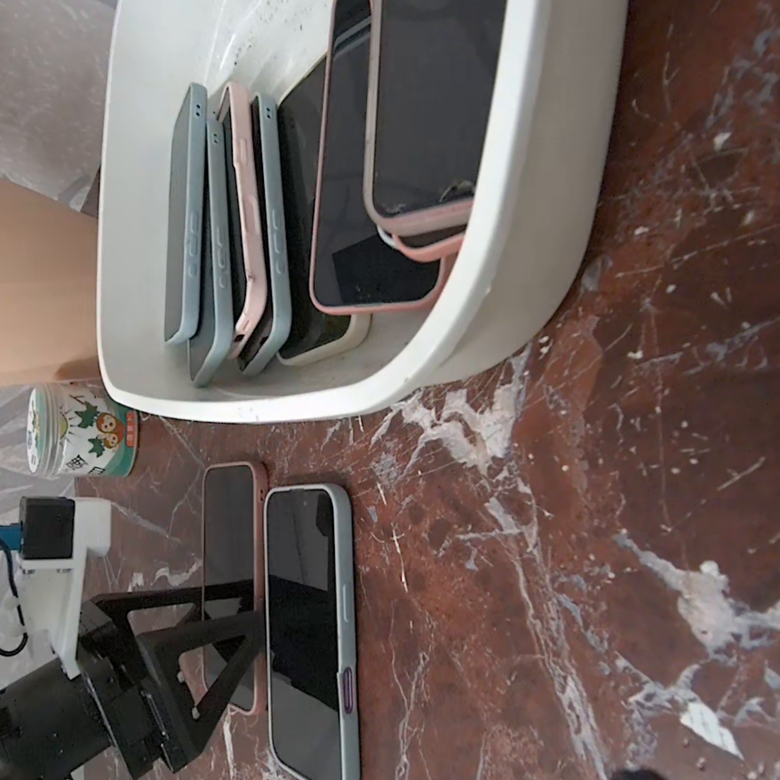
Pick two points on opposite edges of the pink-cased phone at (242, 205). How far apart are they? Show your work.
Physical size ≈ 15.1 cm
Edges: (236, 80), (250, 336)
Size in pixels = √((250 - 236)² + (336 - 80)²) = 256 px
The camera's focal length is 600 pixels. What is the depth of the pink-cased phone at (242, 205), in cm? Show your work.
Depth = focal length · physical size / size in pixels = 600 · 15.1 / 256 = 35.4 cm
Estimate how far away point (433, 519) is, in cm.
26.8
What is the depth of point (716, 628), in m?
0.176
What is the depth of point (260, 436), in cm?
39.6
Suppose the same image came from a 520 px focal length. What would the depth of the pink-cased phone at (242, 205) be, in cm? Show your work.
Depth = focal length · physical size / size in pixels = 520 · 15.1 / 256 = 30.7 cm
